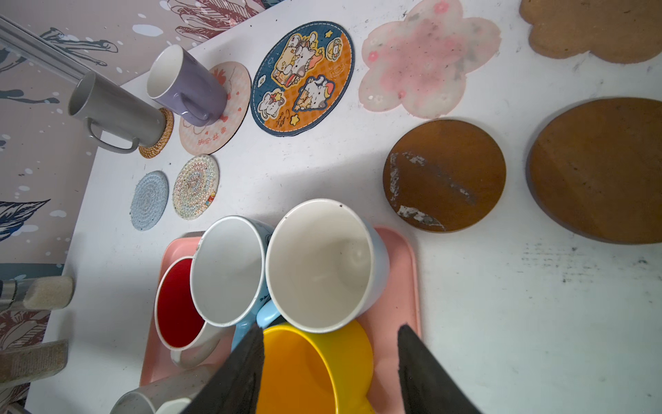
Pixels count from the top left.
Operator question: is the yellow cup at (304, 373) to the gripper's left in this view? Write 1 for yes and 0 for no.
1
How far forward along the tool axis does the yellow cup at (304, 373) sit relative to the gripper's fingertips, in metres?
0.072
